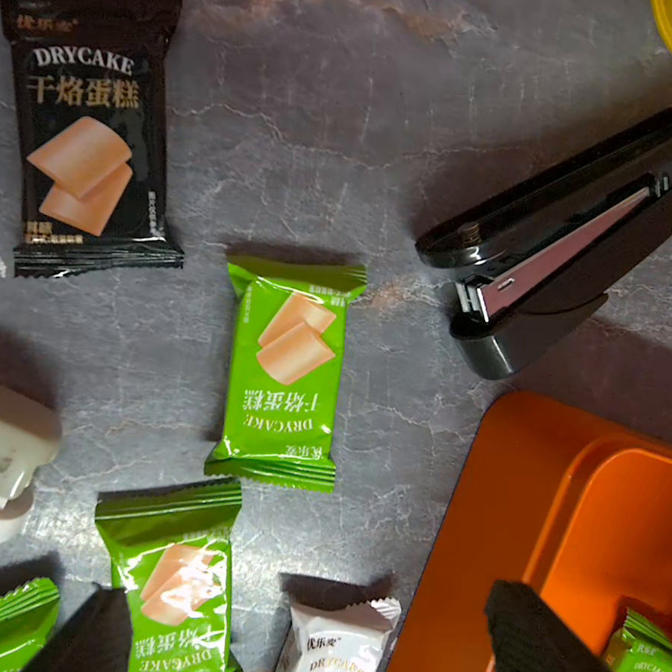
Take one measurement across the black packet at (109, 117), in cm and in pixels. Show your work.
Actual span ≈ 4.2 cm
Edges: (18, 118), (165, 117)
Span in the image = √((165 − 18)² + (118 − 117)²) = 147 px
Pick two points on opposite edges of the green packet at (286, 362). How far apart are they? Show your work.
Actual span ≈ 7.9 cm
Edges: (273, 483), (298, 265)
Span in the image = √((298 − 273)² + (483 − 265)²) = 219 px
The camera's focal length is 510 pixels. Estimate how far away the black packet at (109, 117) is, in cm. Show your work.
Distance from the camera = focal length × actual span ÷ span in the image = 510 × 4.2 ÷ 147 = 14.6 cm
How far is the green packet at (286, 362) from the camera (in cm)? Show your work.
Distance from the camera = focal length × actual span ÷ span in the image = 510 × 7.9 ÷ 219 = 18.4 cm
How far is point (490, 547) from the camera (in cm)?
21.2
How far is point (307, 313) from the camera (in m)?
0.187
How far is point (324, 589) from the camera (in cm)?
22.9
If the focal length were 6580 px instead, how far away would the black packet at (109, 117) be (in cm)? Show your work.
Distance from the camera = focal length × actual span ÷ span in the image = 6580 × 4.2 ÷ 147 = 188.0 cm
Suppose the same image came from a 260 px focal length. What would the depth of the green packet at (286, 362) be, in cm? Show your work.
Distance from the camera = focal length × actual span ÷ span in the image = 260 × 7.9 ÷ 219 = 9.4 cm
